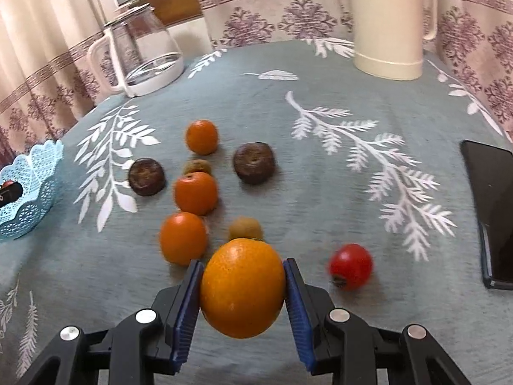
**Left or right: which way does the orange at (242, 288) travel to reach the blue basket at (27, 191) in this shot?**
left

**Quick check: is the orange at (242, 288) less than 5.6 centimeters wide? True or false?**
true

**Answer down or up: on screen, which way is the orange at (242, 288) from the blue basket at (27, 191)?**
down

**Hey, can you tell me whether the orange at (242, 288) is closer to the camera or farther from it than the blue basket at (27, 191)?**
closer

